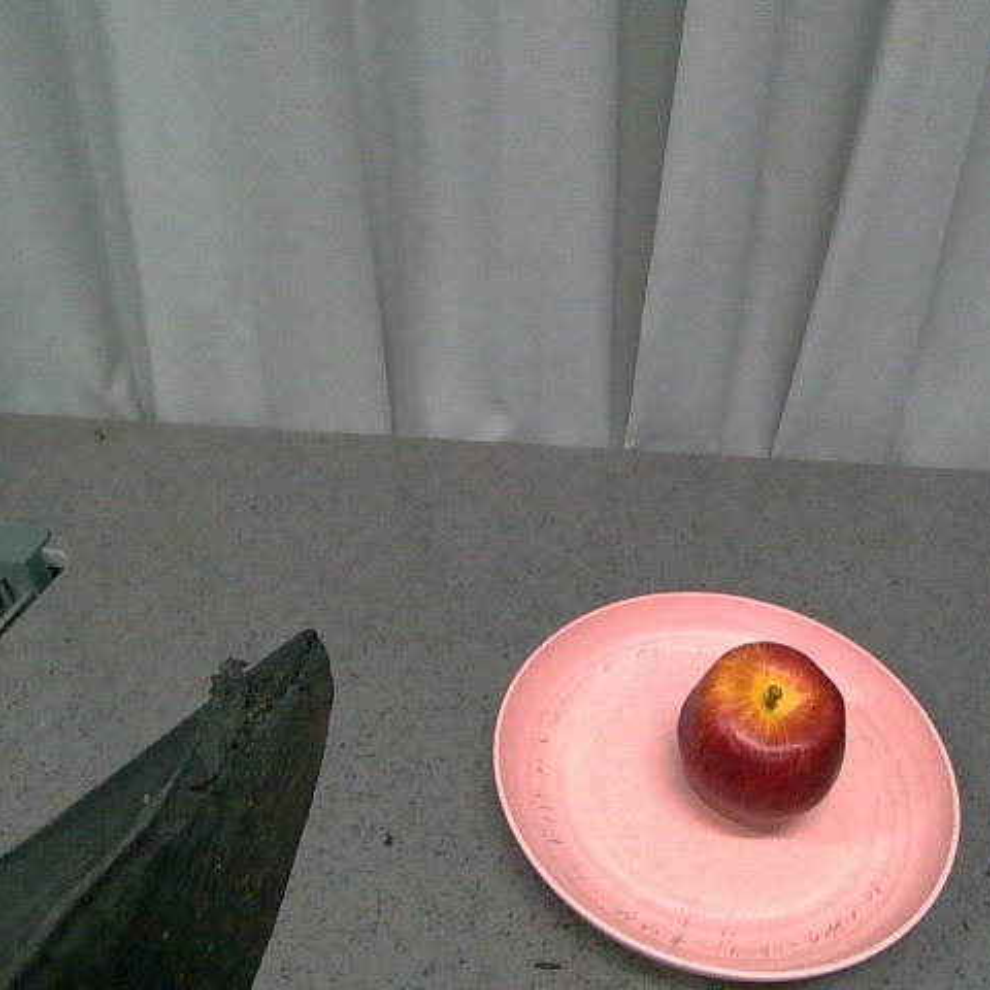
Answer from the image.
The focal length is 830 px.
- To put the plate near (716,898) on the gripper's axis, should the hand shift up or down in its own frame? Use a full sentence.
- In the gripper frame, pointing straight at the plate near (716,898) requires the gripper to move down.
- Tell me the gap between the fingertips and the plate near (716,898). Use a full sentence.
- The distance from the fingertips to the plate near (716,898) is 312 mm.
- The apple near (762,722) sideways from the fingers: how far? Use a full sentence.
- Laterally, the apple near (762,722) lies away from the gripper tips by 67 mm right.
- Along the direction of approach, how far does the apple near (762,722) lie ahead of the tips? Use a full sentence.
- Only counting the approach direction, the apple near (762,722) is forward of the fingertip plane by 190 mm.
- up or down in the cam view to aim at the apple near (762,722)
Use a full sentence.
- In the wrist camera frame, the gripper points at the apple near (762,722) by going down.
